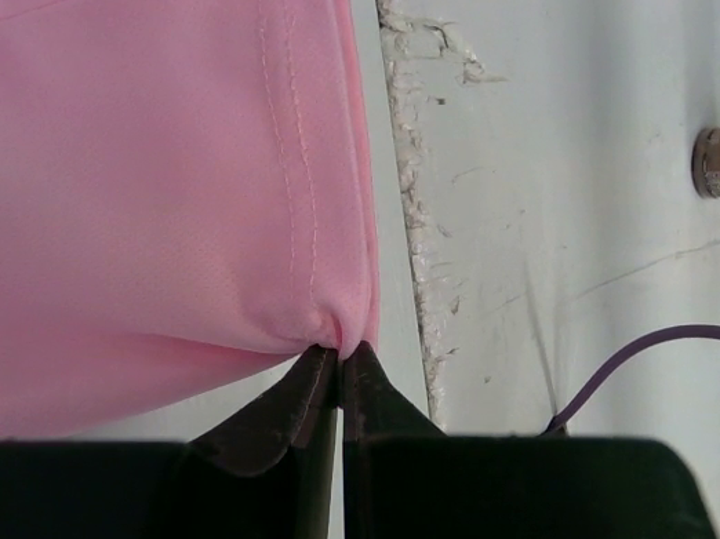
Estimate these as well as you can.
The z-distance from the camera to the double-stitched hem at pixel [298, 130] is 147 millimetres.
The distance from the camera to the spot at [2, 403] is 151 millimetres.
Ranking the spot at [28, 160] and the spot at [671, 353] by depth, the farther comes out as the spot at [671, 353].
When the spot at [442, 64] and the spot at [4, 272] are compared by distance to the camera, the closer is the spot at [4, 272].
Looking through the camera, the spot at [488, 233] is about 310 millimetres away.
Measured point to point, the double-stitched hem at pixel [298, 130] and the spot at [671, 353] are 450 millimetres apart.
